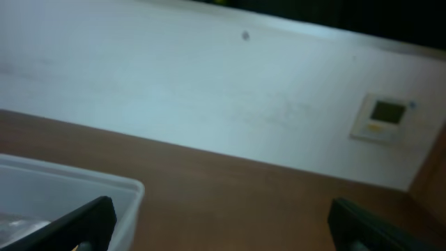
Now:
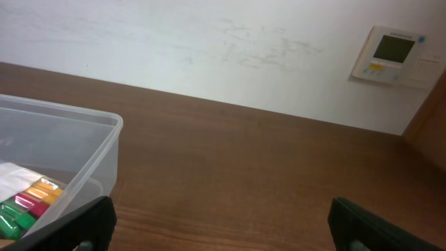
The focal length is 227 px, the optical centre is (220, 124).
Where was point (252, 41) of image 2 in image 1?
[258, 103]
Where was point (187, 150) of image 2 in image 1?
[197, 207]
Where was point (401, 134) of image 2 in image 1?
[406, 190]
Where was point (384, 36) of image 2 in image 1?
[377, 102]
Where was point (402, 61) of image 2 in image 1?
[397, 123]
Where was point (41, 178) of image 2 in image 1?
hidden
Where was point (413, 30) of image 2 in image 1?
[405, 97]
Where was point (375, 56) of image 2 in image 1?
[371, 118]
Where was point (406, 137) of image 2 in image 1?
[412, 193]
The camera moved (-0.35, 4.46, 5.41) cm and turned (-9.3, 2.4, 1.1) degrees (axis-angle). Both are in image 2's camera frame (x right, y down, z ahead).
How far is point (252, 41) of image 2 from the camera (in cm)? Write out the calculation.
In image 1: (258, 103)
Lens distortion: small
Corrected for the turn = (258, 103) rotated by (9.3, -2.4, -1.1) degrees = (248, 65)
Parallax in y = 65 - 41 = 24 px
Pixels from centre = 65 - 124 = -59 px
Depth = (focal length × move down - pixels from centre × move ahead) / parallax = (227 × 4.46 - (-59) × 5.41) / 24 = (1012.42 - (-319.19)) / 24 = 1331.61 / 24 = 55.5 cm
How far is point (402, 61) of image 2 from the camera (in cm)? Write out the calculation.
In image 1: (397, 123)
Lens distortion: small
Corrected for the turn = (397, 123) rotated by (9.3, -2.4, -1.1) degrees = (384, 83)
Parallax in y = 83 - 61 = 22 px
Pixels from centre = 83 - 124 = -41 px
Depth = (focal length × move down - pixels from centre × move ahead) / parallax = (227 × 4.46 - (-41) × 5.41) / 22 = (1012.42 - (-221.81)) / 22 = 1234.23 / 22 = 56.1 cm
